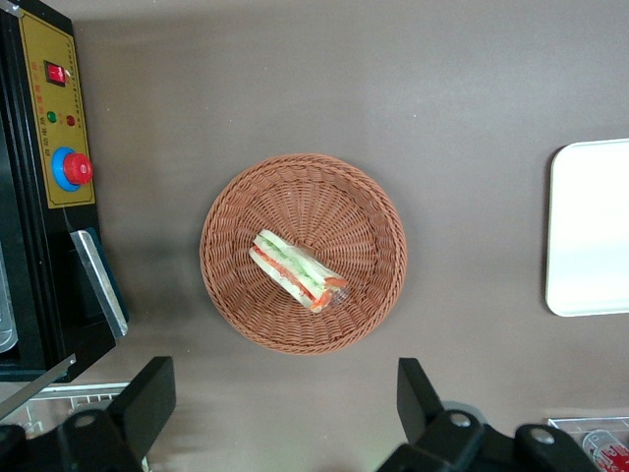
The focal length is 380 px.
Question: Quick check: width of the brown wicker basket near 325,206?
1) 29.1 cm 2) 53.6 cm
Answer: 1

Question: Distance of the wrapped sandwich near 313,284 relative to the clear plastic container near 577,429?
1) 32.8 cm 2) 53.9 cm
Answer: 2

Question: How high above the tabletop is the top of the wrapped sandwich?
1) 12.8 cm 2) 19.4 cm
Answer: 1

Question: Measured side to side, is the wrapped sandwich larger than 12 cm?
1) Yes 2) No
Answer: 2

